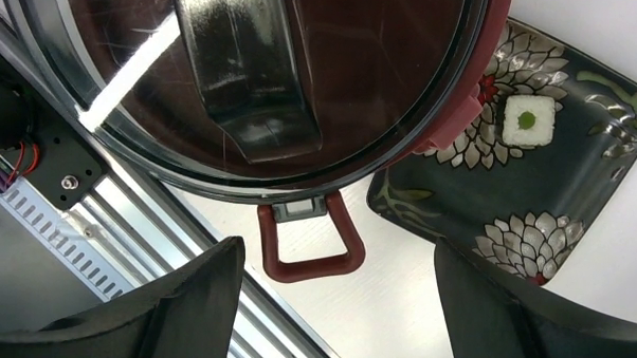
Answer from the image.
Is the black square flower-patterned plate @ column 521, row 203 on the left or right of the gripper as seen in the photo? Right.
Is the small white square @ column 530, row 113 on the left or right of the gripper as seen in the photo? Right.
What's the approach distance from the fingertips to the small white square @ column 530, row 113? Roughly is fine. 18cm.
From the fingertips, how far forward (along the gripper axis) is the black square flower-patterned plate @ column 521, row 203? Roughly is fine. 15cm.
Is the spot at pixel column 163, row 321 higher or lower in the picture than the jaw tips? Lower.
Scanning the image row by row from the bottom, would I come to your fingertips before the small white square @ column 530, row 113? Yes.
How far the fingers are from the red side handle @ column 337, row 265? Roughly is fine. 1cm.
